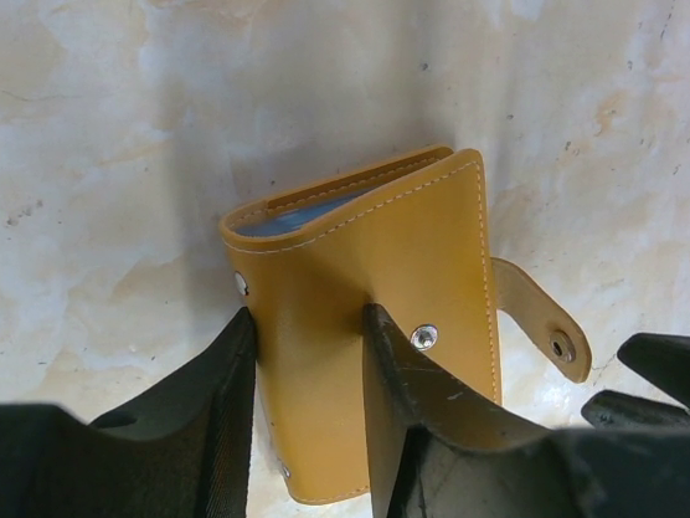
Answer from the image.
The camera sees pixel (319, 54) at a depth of 13.1 centimeters.
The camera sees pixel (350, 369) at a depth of 15.2 centimeters.
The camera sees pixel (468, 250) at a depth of 15.5 centimeters.
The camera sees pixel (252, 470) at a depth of 18.3 centimeters.
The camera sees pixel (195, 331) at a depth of 14.9 centimeters.
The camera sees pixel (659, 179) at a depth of 20.8 centimeters.
